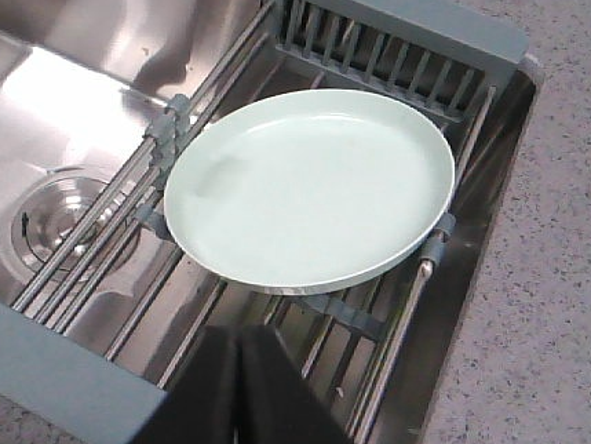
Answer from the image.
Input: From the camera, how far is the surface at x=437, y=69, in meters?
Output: 0.519 m
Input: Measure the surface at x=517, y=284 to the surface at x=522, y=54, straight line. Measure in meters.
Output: 0.190 m
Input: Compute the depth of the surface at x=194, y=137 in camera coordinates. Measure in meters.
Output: 0.467 m
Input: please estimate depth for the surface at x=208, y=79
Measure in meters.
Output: 0.465 m
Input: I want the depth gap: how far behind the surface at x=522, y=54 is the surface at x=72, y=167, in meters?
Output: 0.141 m
